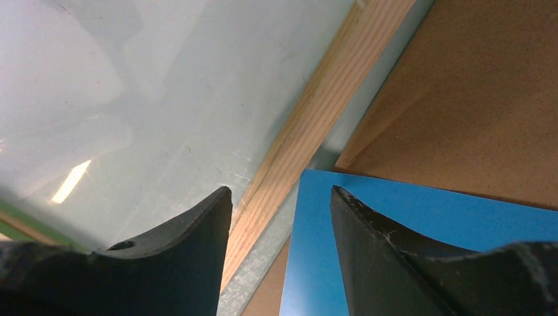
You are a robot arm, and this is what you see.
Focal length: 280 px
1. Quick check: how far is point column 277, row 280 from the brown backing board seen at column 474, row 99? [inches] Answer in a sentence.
Measured point to point, point column 277, row 280 and the brown backing board seen at column 474, row 99 are 6.4 inches apart.
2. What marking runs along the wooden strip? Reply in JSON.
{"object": "wooden strip", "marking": "lengthwise wood grain"}
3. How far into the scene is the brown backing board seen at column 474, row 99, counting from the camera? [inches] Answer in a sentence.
The distance from the camera to the brown backing board seen at column 474, row 99 is 5.1 inches.
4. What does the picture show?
Two black gripper fingers are seen close up over a blue panel, a wooden strip, brown board-like pieces and a shiny pale grey surface.
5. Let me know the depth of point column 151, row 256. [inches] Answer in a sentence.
The distance from the camera to point column 151, row 256 is 2.4 inches.
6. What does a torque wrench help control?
How tightly a fastener is turned.
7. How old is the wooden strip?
Can't tell from the photo.
